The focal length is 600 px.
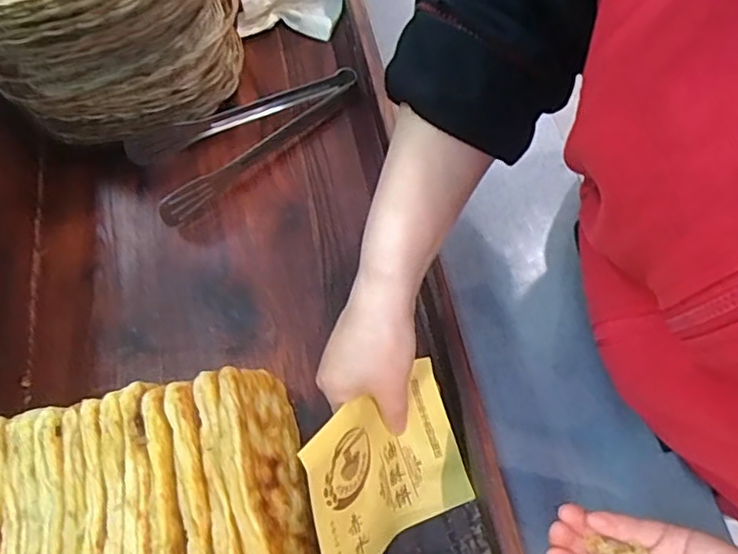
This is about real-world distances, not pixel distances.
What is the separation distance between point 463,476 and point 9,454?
0.309m

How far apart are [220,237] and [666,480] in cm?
41.4

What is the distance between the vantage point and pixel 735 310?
0.195 meters

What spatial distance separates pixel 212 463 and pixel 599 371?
0.309m

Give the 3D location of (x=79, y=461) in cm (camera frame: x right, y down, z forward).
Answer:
(-18.8, 12.0, 38.7)

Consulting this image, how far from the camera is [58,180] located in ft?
1.833

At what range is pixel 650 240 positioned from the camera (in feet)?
0.732

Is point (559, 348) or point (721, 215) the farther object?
point (559, 348)

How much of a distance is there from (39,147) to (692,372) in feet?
1.780

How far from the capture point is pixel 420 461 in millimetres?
433

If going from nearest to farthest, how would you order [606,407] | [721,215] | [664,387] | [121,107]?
1. [721,215]
2. [664,387]
3. [606,407]
4. [121,107]

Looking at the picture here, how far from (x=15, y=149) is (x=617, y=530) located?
1.834 ft

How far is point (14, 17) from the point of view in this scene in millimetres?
444

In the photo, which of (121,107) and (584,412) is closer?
(584,412)

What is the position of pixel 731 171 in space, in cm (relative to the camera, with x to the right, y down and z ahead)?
(11.3, -3.3, 18.5)

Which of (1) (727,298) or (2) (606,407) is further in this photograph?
(2) (606,407)

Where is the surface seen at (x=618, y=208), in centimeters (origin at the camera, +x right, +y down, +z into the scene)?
(10.0, -2.8, 23.8)

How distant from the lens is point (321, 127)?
22.97 inches

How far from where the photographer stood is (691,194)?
0.652 feet

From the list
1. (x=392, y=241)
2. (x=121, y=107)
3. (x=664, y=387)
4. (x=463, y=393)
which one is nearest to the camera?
(x=664, y=387)

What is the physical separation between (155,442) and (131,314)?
157mm

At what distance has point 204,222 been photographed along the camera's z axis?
54.9cm

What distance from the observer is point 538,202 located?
1.799 feet
